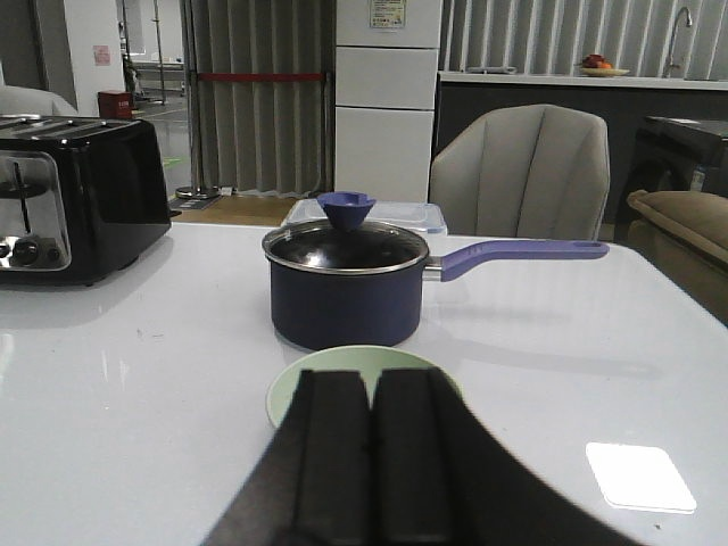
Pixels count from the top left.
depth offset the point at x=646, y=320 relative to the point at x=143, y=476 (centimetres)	22.0
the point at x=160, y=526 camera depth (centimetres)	34.8
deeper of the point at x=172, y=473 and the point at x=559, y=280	point at x=559, y=280
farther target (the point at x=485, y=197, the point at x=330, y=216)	point at x=485, y=197
